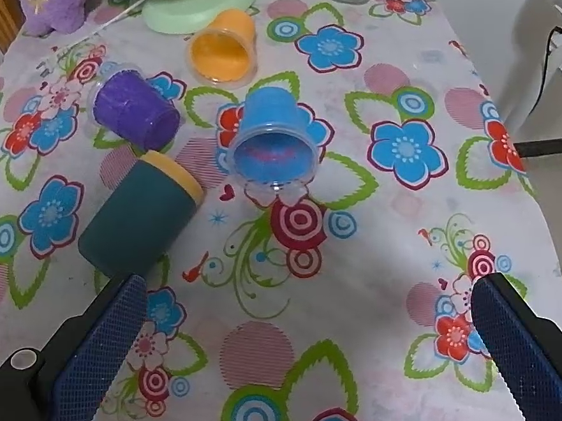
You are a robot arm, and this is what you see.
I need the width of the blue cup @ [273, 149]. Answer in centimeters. Somewhere near 5.9 centimeters.
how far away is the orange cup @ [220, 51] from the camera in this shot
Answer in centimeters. The camera is 45.4 centimeters from the orange cup @ [220, 51].
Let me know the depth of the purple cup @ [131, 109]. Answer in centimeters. 35.2 centimeters, roughly.
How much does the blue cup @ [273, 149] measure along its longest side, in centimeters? Roughly 9.3 centimeters.
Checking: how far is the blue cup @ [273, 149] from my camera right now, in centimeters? Roughly 38.4 centimeters from the viewpoint.
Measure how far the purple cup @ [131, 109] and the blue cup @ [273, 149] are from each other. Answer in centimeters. Close to 14.6 centimeters.
